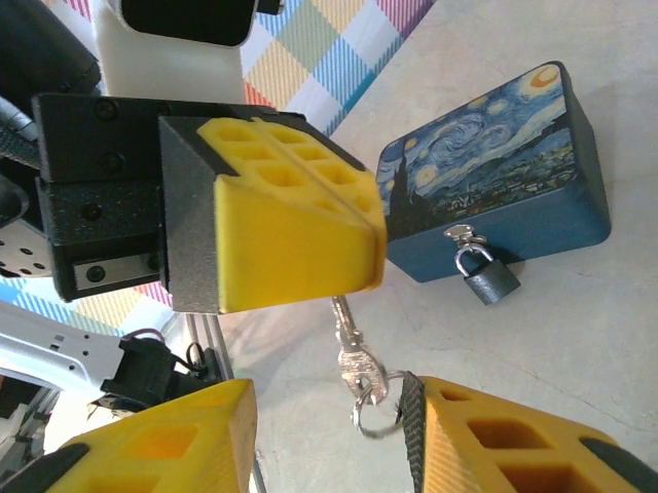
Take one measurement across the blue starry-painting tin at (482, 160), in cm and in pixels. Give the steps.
Actual span ≈ 14.1 cm
Edges: (469, 102), (505, 262)
Apparent span = √((505 − 469)² + (262 − 102)²) = 164 px
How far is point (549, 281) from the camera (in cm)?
30.0
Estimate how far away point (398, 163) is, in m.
0.383
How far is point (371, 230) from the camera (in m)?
0.091
